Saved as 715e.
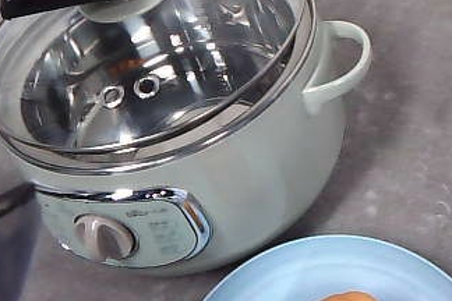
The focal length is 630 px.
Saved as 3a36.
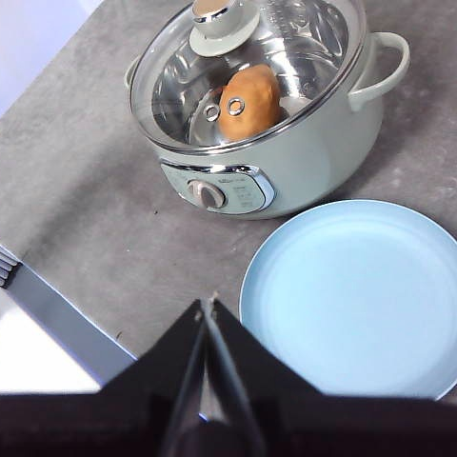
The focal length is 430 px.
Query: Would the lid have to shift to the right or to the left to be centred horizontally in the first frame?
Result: right
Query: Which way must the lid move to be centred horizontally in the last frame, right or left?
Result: left
